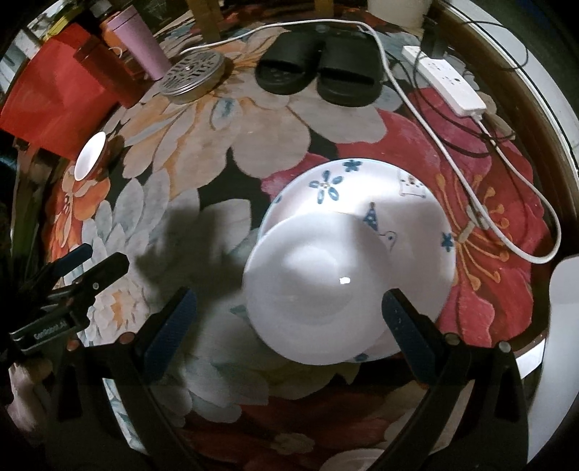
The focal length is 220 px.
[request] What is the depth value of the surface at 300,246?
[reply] About 6.6 inches.
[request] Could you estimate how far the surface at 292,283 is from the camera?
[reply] About 6.5 inches.
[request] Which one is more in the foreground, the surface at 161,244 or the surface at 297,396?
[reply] The surface at 297,396.
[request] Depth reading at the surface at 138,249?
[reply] About 11.1 inches.
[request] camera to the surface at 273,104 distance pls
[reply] About 11.8 inches.
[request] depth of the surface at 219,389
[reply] About 8.6 inches.
